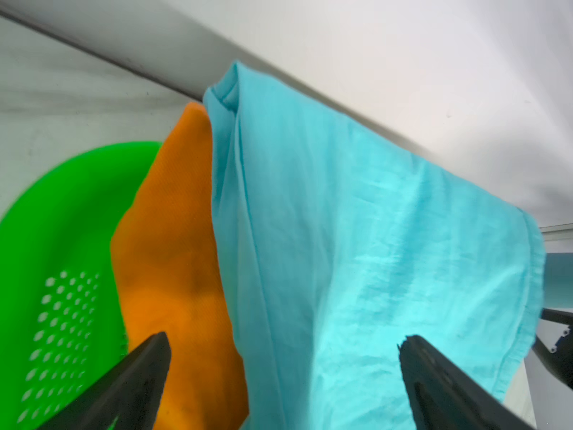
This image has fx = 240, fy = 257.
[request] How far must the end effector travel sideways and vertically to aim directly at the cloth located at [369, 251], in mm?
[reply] I'd say 47mm to the right and 2mm up.
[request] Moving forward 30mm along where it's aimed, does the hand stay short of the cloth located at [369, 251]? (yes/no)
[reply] Yes
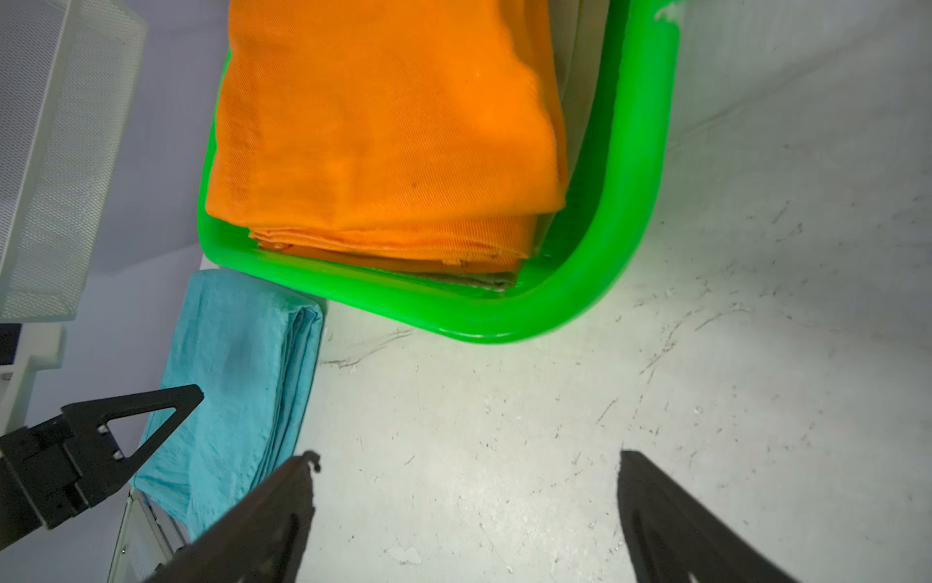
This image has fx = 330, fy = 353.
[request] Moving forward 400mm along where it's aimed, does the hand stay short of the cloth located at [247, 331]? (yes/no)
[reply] No
